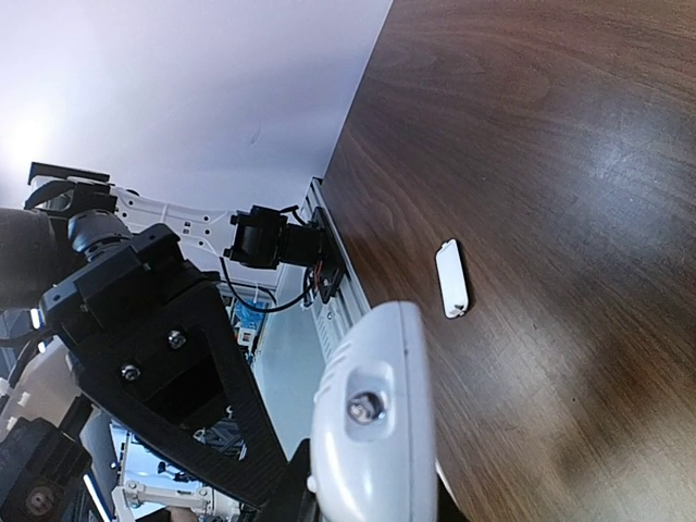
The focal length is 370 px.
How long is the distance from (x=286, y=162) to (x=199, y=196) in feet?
0.626

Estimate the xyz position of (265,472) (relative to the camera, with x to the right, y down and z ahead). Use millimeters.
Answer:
(-26, 63, 95)

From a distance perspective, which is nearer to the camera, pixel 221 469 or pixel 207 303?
pixel 221 469

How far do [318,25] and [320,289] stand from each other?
17.82 inches

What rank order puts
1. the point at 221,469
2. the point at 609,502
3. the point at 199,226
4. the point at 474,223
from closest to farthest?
the point at 221,469, the point at 609,502, the point at 474,223, the point at 199,226

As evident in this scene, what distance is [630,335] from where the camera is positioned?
14.3 centimetres

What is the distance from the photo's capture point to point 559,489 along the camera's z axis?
0.504 ft

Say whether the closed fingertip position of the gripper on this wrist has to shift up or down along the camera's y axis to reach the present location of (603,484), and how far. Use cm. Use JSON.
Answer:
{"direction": "down", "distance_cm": 5.9}

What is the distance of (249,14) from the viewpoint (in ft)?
1.720

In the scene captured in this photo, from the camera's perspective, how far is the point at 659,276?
0.437 ft

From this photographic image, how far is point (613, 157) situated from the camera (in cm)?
16.5

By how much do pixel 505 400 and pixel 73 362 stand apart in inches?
9.05

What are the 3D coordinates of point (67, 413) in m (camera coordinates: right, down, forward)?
(-0.122, 0.066, 0.115)

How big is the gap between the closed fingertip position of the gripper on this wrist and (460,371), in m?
0.183

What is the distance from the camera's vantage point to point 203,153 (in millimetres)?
649

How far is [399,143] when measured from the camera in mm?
415

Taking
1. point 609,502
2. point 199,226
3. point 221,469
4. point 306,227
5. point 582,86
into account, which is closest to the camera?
point 221,469

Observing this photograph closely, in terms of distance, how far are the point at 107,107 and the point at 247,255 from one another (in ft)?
1.404

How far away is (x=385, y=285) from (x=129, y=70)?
23.32 inches

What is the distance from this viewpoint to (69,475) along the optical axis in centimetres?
10.4

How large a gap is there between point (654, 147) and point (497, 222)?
0.125m

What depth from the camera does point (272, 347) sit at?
2.625ft

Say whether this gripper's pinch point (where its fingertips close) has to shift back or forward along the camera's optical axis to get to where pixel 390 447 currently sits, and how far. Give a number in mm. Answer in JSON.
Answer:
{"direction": "back", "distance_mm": 47}

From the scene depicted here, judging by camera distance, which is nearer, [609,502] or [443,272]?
[609,502]

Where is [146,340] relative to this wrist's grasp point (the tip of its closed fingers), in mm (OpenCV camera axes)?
(-74, -26, 21)

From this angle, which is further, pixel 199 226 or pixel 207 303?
pixel 199 226

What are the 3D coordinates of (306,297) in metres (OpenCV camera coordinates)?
(-0.080, 0.066, 0.623)
